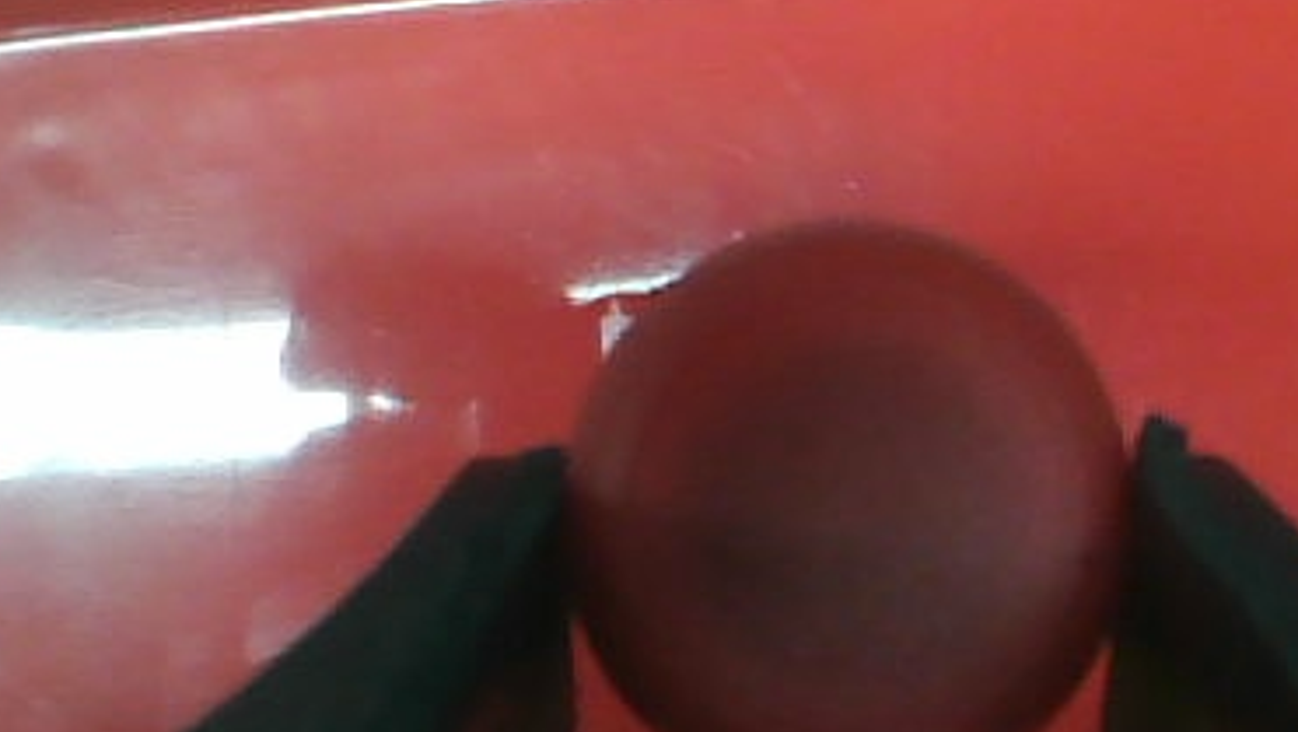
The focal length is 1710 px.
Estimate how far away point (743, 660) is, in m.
0.11
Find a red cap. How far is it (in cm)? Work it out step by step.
Position in the image: (848, 520)
Endpoints: (572, 513), (1121, 513)
Apparent size = 1121 − 572 = 549 px
Physical size ≈ 3.7 cm
Distance = focal length × physical size / apparent size = 1710 × 3.7 / 549 = 11.5 cm
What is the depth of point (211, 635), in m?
0.19
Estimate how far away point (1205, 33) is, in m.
0.22
